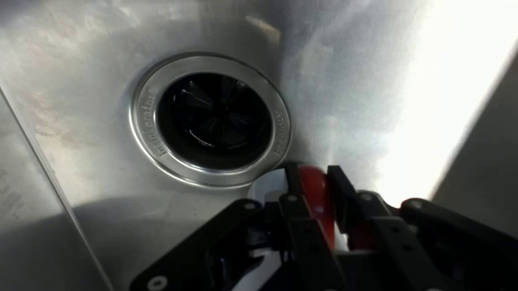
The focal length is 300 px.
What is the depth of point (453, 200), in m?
0.249
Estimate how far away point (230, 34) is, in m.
0.176
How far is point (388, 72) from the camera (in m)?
0.185
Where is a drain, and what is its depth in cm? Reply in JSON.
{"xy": [211, 121], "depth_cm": 25.0}
